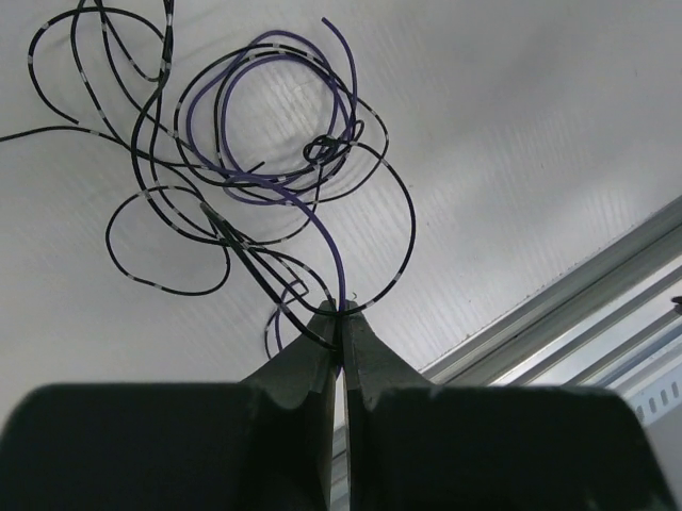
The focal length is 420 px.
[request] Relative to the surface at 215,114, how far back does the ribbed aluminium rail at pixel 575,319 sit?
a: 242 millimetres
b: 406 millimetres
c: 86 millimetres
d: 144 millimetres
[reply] c
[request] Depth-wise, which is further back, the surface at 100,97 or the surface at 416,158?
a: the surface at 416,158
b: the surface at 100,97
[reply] a
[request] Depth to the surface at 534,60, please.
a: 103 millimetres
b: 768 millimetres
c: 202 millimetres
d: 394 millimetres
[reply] c
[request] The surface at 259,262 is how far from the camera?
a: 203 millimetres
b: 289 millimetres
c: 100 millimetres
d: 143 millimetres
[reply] a
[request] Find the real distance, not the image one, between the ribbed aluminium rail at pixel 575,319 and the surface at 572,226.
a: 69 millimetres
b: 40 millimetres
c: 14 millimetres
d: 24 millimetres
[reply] a
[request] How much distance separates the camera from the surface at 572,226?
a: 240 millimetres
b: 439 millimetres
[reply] a
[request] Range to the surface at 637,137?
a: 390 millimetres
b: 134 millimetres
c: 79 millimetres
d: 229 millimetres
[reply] d
